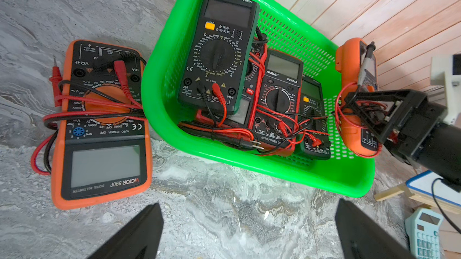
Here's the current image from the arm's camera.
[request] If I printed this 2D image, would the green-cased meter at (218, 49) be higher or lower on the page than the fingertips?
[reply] Higher
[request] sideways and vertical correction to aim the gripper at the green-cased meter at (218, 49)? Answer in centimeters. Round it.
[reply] Left by 4 centimetres, up by 4 centimetres
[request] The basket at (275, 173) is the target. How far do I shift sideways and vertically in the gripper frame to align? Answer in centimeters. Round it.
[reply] Right by 3 centimetres, down by 8 centimetres
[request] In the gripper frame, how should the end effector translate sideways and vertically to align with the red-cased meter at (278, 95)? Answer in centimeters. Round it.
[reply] Right by 5 centimetres, down by 5 centimetres
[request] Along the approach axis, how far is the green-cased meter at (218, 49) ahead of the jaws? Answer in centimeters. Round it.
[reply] Approximately 18 centimetres
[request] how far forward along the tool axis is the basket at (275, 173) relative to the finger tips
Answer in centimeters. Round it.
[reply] Approximately 10 centimetres
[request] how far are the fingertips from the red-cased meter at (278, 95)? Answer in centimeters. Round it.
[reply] Approximately 24 centimetres
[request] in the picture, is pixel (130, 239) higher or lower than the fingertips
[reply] Lower
